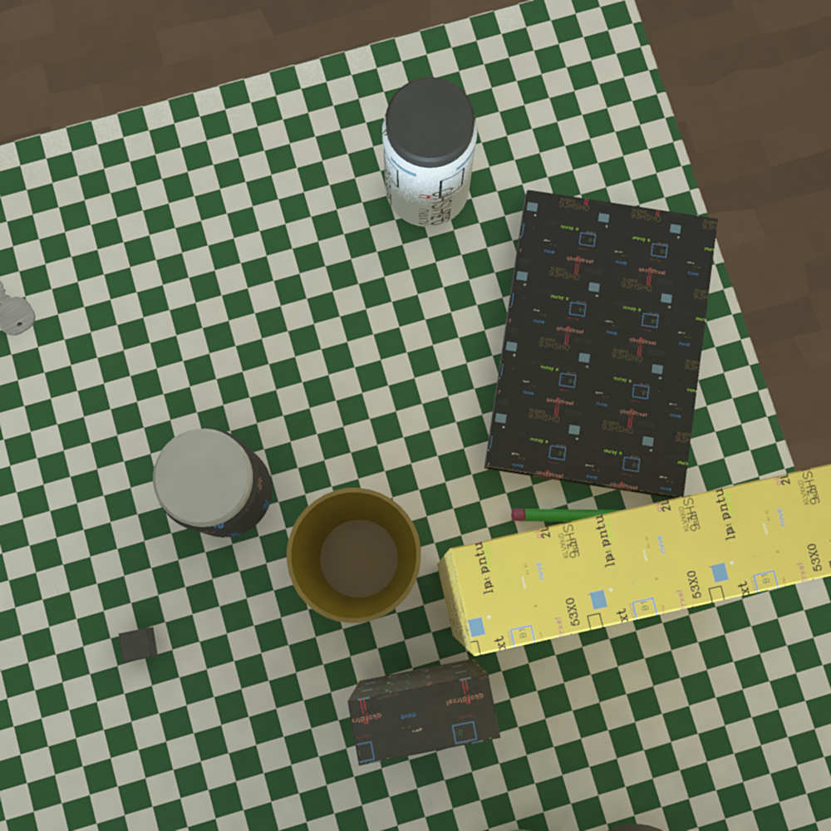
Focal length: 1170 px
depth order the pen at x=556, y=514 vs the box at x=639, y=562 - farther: The pen.
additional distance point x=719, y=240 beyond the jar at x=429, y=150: 97 centimeters.
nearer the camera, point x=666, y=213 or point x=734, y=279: Point x=666, y=213.
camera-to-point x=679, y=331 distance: 87 centimeters.
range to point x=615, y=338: 86 centimeters.
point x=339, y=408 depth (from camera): 88 centimeters.
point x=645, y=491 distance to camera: 87 centimeters.
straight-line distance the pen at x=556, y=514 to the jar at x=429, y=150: 28 centimeters.
